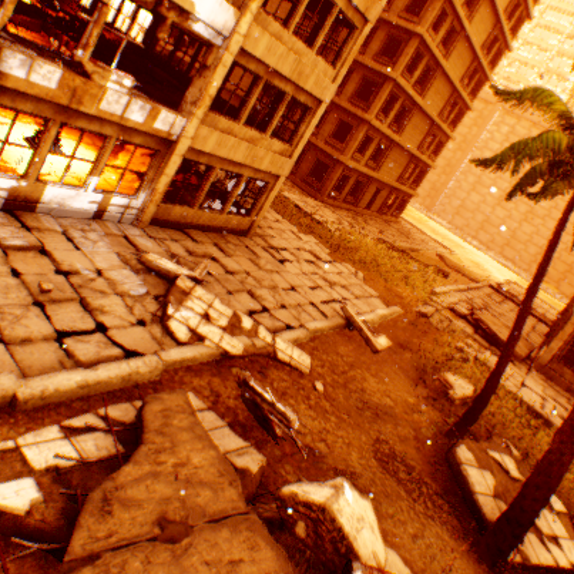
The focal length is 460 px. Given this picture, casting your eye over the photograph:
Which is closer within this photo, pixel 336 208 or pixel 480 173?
pixel 336 208

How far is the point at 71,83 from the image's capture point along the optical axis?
9.14 meters

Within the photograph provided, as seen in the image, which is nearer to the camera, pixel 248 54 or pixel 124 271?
pixel 124 271

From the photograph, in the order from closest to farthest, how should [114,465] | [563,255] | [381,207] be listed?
1. [114,465]
2. [381,207]
3. [563,255]

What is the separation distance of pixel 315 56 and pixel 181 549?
13.2 metres

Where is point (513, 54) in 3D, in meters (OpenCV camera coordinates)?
(35.92, -36.88, 65.79)

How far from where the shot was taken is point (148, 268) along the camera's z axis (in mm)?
11113

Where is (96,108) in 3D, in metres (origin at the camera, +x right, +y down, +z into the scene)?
(-4.20, -3.98, 9.85)

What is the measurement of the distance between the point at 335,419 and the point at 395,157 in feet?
95.4

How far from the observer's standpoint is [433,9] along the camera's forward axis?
25.8 m

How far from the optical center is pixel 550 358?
753 inches

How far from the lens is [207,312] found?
10.5m

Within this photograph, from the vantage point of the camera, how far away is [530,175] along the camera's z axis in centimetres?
986

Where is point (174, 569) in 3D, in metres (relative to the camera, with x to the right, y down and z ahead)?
(-0.98, 2.44, 4.50)

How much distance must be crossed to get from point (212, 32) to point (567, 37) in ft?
245

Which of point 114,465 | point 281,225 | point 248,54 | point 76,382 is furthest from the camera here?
point 281,225

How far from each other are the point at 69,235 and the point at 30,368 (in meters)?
4.44

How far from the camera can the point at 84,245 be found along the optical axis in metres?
10.5

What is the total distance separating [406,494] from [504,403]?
7.19m

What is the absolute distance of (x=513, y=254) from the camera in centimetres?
5974

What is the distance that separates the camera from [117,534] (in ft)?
15.7

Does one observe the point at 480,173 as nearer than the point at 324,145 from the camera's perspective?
No

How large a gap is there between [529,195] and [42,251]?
1126 centimetres
